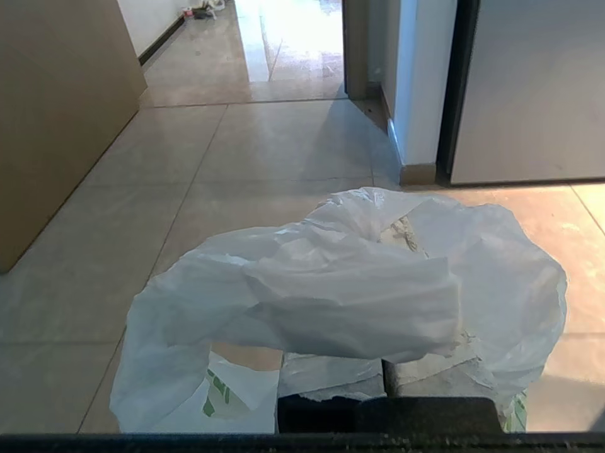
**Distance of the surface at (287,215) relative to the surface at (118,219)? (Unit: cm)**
About 52.2cm, straight-line.

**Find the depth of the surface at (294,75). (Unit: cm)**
That's 204.0cm.

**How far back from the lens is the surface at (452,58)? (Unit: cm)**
103.4cm.

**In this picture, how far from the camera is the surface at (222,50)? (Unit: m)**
Its depth is about 2.435m.

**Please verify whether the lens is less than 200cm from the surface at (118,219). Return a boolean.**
True

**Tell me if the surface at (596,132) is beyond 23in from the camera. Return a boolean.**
True

